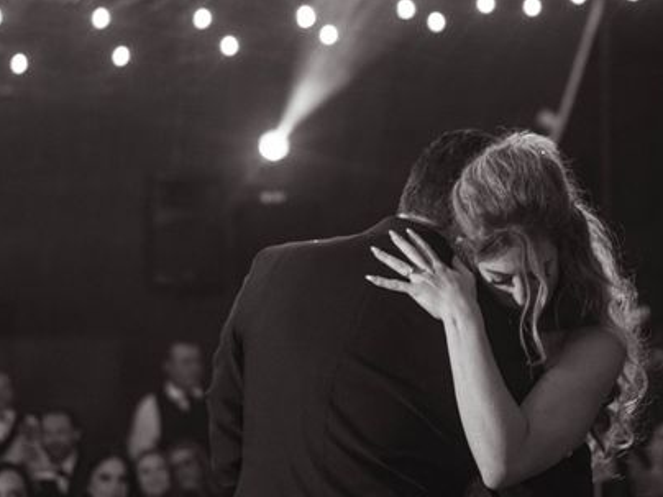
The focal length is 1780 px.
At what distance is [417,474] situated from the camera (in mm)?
2396

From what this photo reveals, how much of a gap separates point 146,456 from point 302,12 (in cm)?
302

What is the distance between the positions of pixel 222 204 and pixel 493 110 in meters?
1.62

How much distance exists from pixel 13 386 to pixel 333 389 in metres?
7.26

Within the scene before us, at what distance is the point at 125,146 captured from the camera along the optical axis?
31.7 feet

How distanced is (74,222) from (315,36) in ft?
5.34

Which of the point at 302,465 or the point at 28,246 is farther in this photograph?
the point at 28,246

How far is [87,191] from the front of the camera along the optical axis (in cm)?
963

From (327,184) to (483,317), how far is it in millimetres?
7480

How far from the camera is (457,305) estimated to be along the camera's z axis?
2.38 meters

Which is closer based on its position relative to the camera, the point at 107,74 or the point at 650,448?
the point at 650,448

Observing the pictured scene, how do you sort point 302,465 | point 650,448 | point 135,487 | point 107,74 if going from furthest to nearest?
point 107,74
point 650,448
point 135,487
point 302,465

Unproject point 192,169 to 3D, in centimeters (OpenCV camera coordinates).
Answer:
(-75, -43, 974)

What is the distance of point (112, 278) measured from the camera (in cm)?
971

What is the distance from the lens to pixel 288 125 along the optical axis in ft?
32.3

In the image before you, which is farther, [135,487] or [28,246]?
[28,246]

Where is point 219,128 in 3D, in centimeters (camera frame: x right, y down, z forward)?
(-61, -65, 974)

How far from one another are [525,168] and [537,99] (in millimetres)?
7720

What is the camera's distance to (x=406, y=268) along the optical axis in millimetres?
2424

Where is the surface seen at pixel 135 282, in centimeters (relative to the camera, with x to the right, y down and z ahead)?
(-107, 19, 975)

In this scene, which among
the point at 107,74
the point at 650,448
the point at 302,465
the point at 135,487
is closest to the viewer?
the point at 302,465

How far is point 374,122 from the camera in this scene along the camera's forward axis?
32.6 feet

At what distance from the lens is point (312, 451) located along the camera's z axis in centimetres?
243
